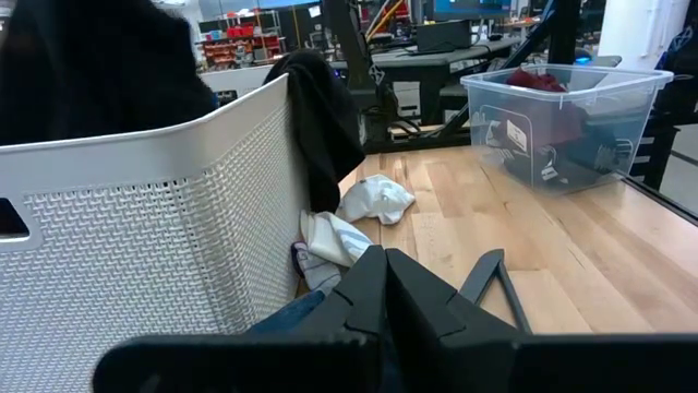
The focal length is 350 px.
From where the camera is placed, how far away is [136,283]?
203 mm

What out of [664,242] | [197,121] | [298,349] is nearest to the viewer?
[298,349]

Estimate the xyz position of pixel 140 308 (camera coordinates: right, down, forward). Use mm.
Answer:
(-128, 66, 211)

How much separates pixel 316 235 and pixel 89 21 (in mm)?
238

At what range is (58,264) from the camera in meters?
0.194

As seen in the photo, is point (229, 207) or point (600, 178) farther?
point (600, 178)

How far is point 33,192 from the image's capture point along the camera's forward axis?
17.3 cm

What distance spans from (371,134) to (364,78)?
0.122 meters

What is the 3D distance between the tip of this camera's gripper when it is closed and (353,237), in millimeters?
227

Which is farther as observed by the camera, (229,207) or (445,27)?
(445,27)

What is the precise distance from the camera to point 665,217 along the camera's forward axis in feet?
1.244

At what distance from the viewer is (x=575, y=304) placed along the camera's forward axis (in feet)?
0.986

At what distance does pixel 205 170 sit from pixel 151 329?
0.114m

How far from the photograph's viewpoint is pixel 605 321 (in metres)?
0.282

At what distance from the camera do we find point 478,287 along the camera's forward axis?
0.323 m

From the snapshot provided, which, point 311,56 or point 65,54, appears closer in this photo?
point 65,54

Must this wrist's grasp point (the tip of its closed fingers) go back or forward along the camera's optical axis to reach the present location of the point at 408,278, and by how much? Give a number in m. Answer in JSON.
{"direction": "back", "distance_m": 0.027}

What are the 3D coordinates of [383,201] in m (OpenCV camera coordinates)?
(0.043, 0.002, 0.486)

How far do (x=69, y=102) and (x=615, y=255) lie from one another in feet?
1.559

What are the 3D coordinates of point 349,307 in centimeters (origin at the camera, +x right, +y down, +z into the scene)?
(0.0, 2.1, 6.7)

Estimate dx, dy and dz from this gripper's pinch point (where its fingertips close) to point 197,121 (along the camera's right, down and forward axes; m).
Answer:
(-0.085, -0.057, 0.062)

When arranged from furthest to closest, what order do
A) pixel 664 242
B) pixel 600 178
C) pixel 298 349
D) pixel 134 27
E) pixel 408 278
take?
pixel 600 178 > pixel 664 242 > pixel 134 27 > pixel 408 278 > pixel 298 349

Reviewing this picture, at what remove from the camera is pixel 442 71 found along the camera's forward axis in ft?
3.214

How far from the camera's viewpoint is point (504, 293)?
1.057ft

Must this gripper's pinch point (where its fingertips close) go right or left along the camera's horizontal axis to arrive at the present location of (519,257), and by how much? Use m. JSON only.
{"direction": "right", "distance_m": 0.162}

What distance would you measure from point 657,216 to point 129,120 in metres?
0.518

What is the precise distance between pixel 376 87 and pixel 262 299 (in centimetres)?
53.4
